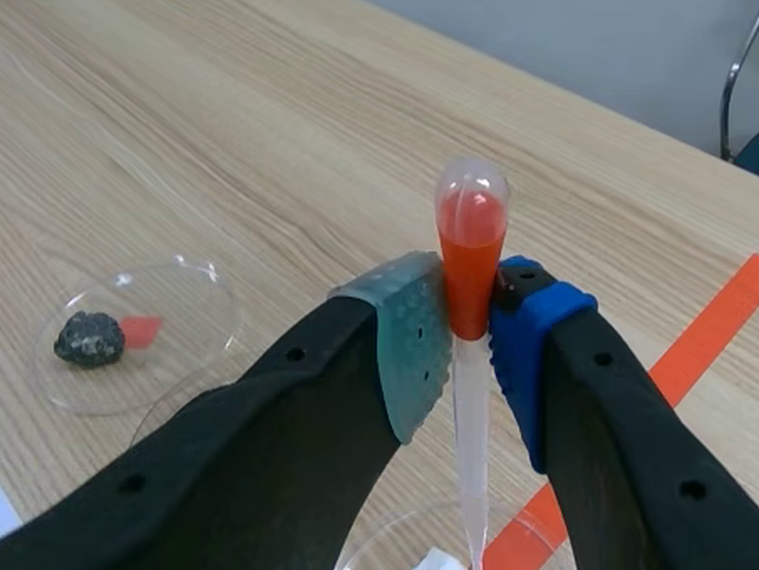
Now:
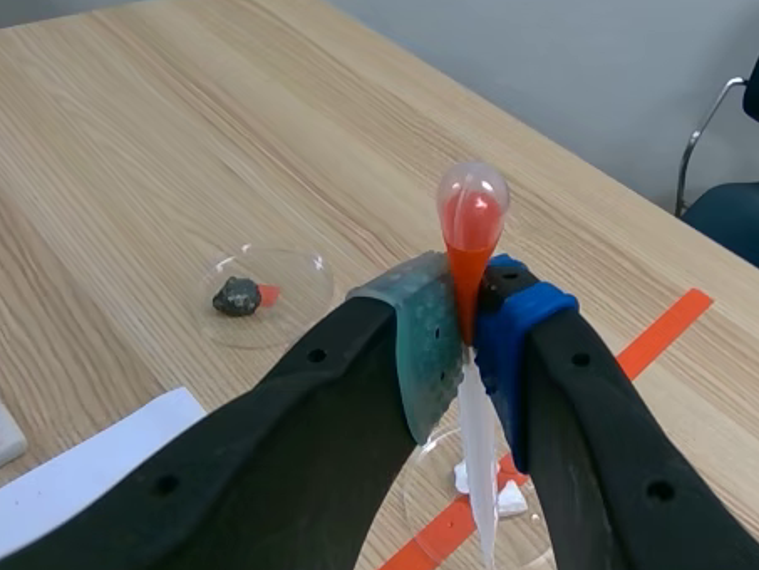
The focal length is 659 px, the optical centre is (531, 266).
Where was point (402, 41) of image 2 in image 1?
[383, 7]
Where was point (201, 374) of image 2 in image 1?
[29, 464]
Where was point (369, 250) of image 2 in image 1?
[292, 251]
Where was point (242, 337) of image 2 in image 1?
[97, 399]
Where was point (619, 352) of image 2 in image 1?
[655, 358]
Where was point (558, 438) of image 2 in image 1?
on the gripper
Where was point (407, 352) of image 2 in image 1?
on the gripper
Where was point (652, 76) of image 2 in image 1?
[675, 7]
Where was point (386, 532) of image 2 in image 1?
out of view
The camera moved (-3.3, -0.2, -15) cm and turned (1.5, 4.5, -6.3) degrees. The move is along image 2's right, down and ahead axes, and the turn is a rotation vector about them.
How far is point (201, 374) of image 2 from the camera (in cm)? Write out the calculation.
In image 1: (29, 464)
Lens distortion: too large to triangulate
Depth by eye ≈ 39.8 cm
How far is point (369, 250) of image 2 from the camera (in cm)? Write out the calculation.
In image 1: (292, 251)
Lens distortion: small
With the camera's turn undone = (292, 251) rotated by (-1.5, -4.5, 6.3) degrees = (234, 238)
Disparity in x = 234 − 369 = -135 px
Pixels from centre = 234 − 531 = -297 px
Depth = (focal length × move right − pixels from centre × move ahead) ÷ disparity = (659 × (-3.3) − (-297) × (-15)) ÷ (-135) = (-2174.7 − 4455) ÷ (-135) = -6629.7 ÷ (-135) = 49.1 cm
